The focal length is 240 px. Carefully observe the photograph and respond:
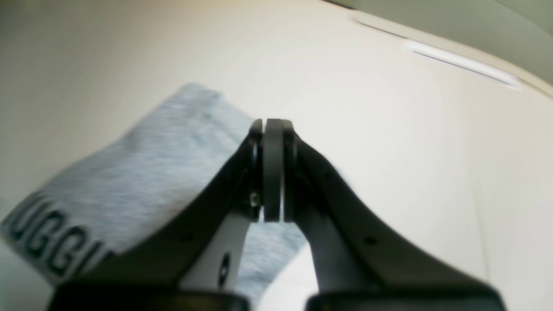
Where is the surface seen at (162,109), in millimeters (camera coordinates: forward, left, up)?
(294, 143, 58)

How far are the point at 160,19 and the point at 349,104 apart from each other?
1.161 ft

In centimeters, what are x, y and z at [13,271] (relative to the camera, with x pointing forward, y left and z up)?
(17.5, 20.0, -8.8)

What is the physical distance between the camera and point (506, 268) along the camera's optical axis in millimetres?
256

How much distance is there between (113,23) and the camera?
38.1cm

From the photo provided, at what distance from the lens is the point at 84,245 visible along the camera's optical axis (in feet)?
0.64

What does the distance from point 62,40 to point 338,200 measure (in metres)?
0.46

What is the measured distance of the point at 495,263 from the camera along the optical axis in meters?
0.26

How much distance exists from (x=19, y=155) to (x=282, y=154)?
0.949 feet

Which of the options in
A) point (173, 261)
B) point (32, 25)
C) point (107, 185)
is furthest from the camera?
point (32, 25)

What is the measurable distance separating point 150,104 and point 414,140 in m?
0.36

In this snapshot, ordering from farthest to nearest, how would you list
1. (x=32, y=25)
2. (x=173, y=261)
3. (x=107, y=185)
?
(x=32, y=25)
(x=107, y=185)
(x=173, y=261)

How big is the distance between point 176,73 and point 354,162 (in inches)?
10.83

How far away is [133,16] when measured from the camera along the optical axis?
40.1cm

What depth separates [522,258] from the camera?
0.877ft

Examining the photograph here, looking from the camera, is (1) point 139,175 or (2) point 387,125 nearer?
(1) point 139,175

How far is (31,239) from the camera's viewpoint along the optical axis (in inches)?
7.47

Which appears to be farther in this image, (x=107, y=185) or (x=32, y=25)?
(x=32, y=25)

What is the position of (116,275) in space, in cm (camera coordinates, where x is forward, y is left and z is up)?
(4.5, 3.1, -2.3)

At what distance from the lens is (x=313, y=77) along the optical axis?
1.272 feet

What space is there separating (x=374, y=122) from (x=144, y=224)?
0.32 metres

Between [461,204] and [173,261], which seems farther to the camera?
[461,204]

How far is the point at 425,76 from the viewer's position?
1.424 feet
